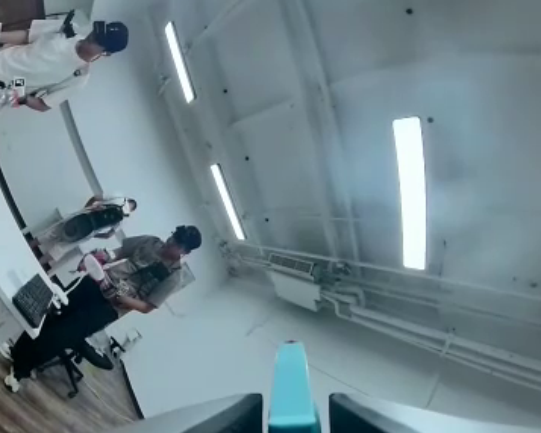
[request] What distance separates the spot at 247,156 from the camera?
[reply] Roughly 166.7 inches from the viewpoint.
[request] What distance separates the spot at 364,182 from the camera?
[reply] Roughly 114.3 inches from the viewpoint.
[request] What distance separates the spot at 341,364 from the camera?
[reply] Roughly 99.8 inches from the viewpoint.
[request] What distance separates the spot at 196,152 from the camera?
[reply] Roughly 188.5 inches from the viewpoint.
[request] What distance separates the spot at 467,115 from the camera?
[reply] Roughly 72.8 inches from the viewpoint.
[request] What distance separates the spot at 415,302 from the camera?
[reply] Roughly 102.1 inches from the viewpoint.
